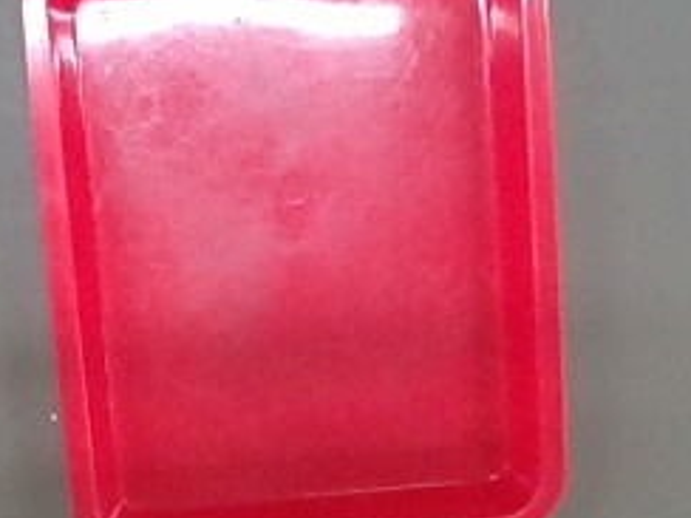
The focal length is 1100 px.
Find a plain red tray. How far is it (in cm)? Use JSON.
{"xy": [293, 111], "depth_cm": 58.1}
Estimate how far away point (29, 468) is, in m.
0.61
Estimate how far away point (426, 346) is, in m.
0.60
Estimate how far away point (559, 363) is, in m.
0.58
